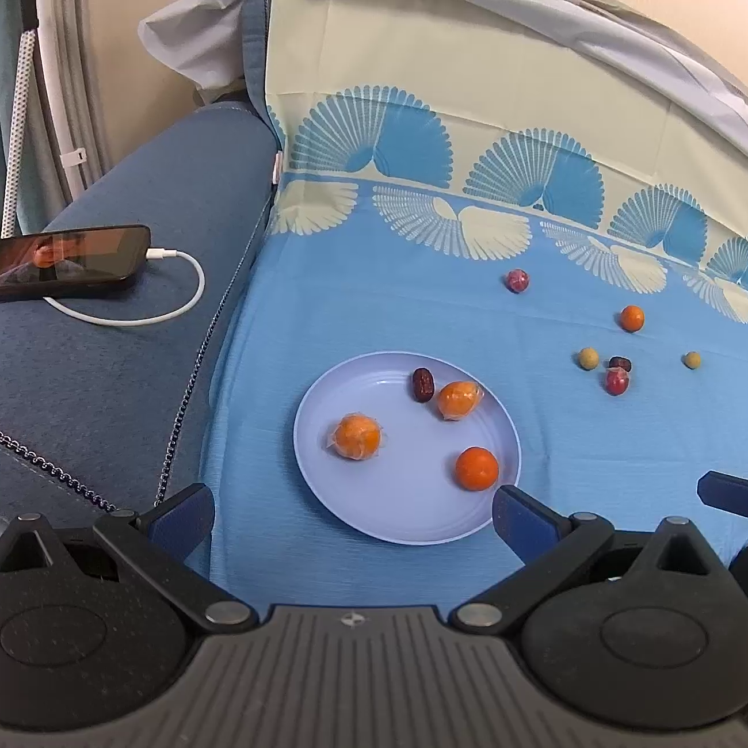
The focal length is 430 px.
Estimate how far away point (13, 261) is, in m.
0.235
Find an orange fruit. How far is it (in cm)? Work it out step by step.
Position in the image: (476, 466)
Edges: (476, 446), (476, 490)
Span in pixels = 490 - 446 = 44 px
Actual span ≈ 3.6 cm
Depth = focal length * actual span / span in pixels = 430 * 3.6 / 44 = 35.2 cm
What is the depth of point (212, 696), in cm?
4.1
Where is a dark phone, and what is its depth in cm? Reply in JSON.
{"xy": [79, 260], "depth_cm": 24.9}
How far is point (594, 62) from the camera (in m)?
0.471
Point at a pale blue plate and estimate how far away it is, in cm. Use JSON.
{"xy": [402, 494], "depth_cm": 33.9}
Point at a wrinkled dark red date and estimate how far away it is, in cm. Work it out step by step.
Position in the image: (421, 380)
Edges: (421, 367), (425, 402)
Span in pixels = sqrt((425 - 421)^2 + (402 - 367)^2) = 35 px
Actual span ≈ 3.4 cm
Depth = focal length * actual span / span in pixels = 430 * 3.4 / 35 = 41.8 cm
